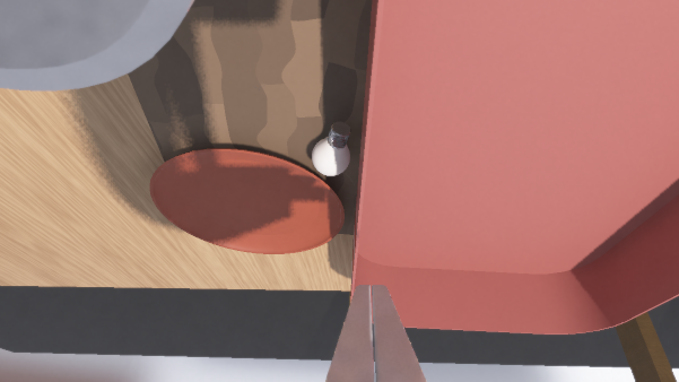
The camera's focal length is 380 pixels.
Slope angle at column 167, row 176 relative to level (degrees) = 24
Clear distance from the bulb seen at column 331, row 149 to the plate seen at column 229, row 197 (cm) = 1
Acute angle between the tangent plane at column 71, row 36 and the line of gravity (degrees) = 0
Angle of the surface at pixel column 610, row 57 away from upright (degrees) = 90
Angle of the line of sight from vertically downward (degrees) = 55
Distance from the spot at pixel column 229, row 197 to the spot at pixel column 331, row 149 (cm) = 12
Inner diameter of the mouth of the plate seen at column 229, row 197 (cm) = 14
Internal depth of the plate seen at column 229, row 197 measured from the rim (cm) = 1
